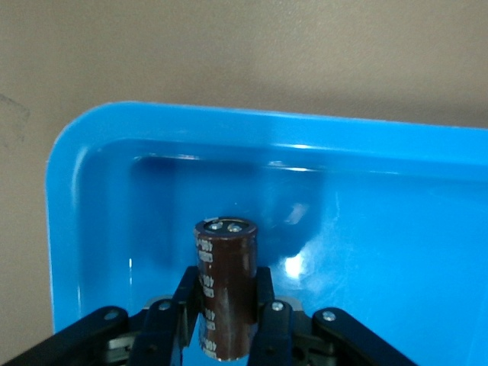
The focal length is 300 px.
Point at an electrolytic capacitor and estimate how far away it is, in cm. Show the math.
Position in the image: (225, 286)
Endpoints: (202, 288), (255, 288)
Apparent span = 255 - 202 = 53 px
True span ≈ 2.4 cm
Depth = focal length · true span / apparent span = 300 · 2.4 / 53 = 13.6 cm
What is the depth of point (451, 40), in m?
0.139
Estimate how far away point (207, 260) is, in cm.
12.6
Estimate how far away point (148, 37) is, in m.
0.138
